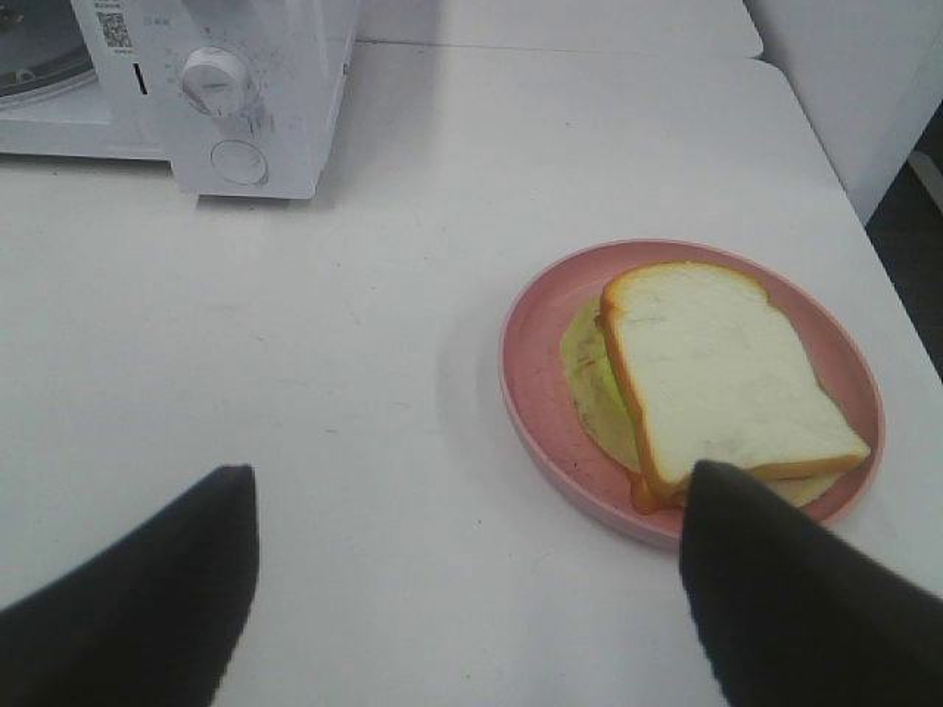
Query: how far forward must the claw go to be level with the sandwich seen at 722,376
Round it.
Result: 0.24 m.
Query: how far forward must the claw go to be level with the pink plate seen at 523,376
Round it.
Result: 0.29 m.
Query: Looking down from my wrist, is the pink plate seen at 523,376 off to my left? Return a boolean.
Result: false
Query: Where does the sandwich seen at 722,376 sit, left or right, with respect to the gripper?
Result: Right.
